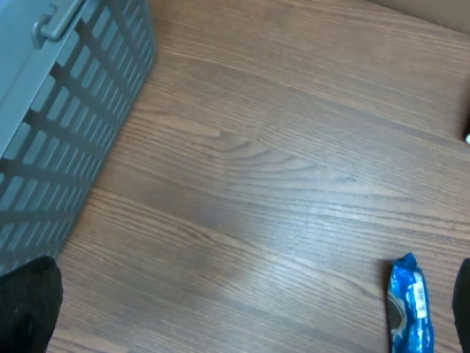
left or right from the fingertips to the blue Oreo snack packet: Right.
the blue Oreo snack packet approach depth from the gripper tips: 8.9 inches.
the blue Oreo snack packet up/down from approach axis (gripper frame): Down: 11.6 inches.
